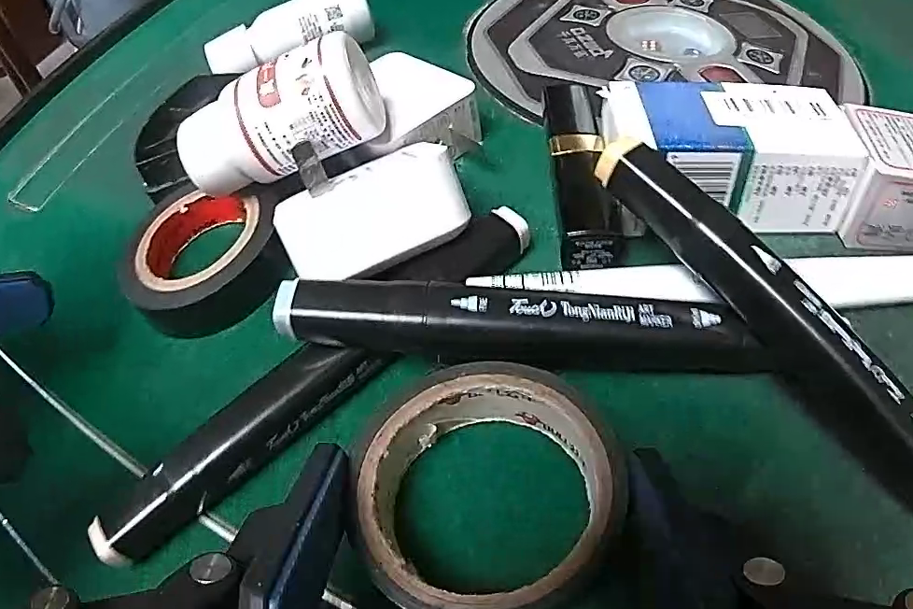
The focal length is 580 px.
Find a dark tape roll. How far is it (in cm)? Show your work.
Position in the image: (456, 397)
Opposite edges: (355, 499), (626, 492)
Span in the image = √((626 − 355)² + (499 − 492)²) = 271 px
Real span ≈ 5.5 cm
Distance = focal length × real span / span in the image = 580 × 5.5 / 271 = 11.8 cm
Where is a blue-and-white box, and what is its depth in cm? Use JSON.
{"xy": [783, 157], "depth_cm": 14.3}
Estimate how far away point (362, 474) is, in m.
0.116
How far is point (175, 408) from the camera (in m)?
0.152
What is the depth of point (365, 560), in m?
0.106
